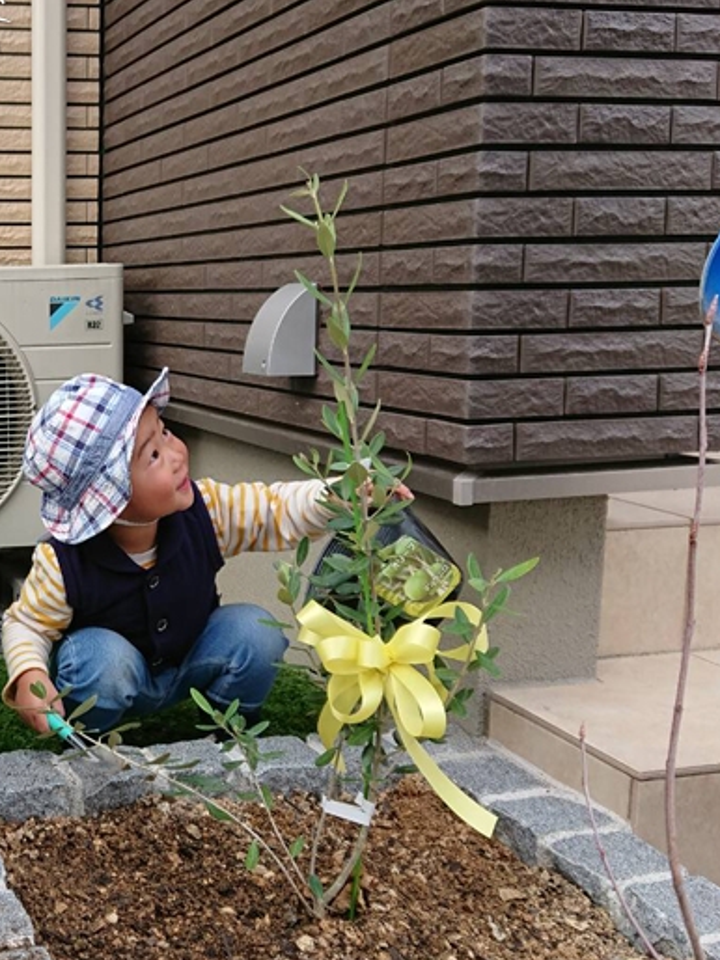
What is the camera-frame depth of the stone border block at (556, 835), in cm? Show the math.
Edge pixels: (483, 799), (626, 829)
Physical size parallel to the image plane ≈ 23.2 cm
Size in the image = sqrt((626 - 483)^2 + (829 - 799)^2) = 146 px
Focal length ≈ 1330 px
Distance = focal length * physical size / size in the image = 1330 * 23.2 / 146 = 211.3 cm
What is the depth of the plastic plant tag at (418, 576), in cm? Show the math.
Edge pixels: (378, 554), (448, 597)
Physical size parallel to the image plane ≈ 10.7 cm
Size in the image = sqrt((448 - 378)^2 + (597 - 554)^2) = 82 px
Distance = focal length * physical size / size in the image = 1330 * 10.7 / 82 = 173.5 cm
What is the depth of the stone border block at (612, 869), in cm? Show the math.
Edge pixels: (538, 841), (635, 916)
Physical size parallel to the image plane ≈ 18.1 cm
Size in the image = sqrt((635 - 538)^2 + (916 - 841)^2) = 123 px
Distance = focal length * physical size / size in the image = 1330 * 18.1 / 123 = 195.7 cm
